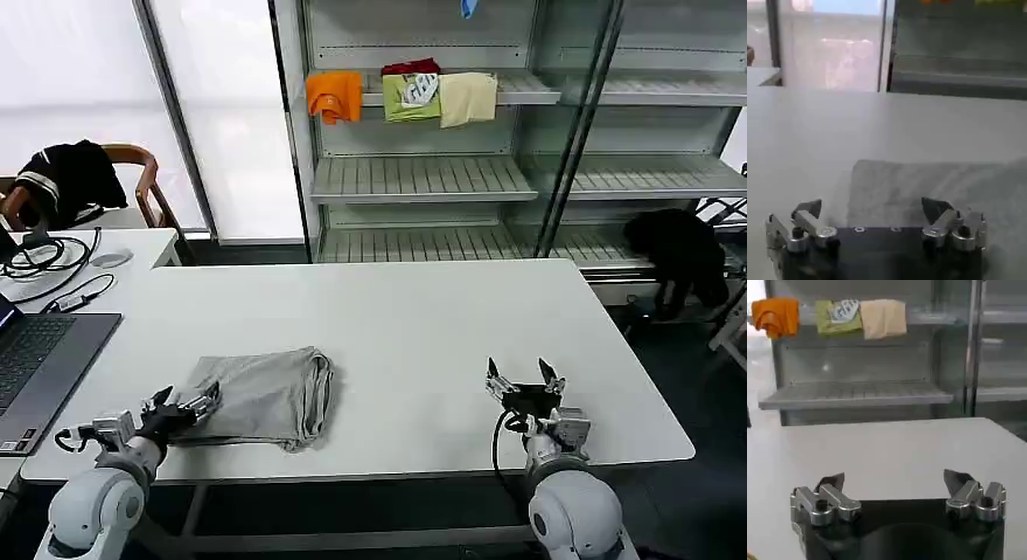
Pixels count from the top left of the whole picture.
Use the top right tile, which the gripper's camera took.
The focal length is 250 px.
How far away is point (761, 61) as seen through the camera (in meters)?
1.638

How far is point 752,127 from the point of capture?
368 millimetres

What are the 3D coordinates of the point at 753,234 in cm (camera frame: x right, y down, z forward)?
(-11.1, 7.9, 19.6)

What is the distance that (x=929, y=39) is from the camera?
56.13 inches

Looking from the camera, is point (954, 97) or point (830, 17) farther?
point (830, 17)

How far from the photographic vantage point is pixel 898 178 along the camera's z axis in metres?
0.293

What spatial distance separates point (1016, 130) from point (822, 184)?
0.359 metres

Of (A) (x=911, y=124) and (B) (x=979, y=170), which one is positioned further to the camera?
(A) (x=911, y=124)

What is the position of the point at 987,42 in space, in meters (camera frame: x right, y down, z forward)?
(0.550, -0.539, 1.458)

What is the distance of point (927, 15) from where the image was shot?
137.2 centimetres

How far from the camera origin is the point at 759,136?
346 mm

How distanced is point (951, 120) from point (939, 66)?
861mm

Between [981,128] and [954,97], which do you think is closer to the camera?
[981,128]

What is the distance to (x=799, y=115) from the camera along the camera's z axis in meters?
0.428

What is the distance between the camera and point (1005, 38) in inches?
57.39

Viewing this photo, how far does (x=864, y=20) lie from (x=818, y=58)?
0.381m

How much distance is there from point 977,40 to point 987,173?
133.3cm
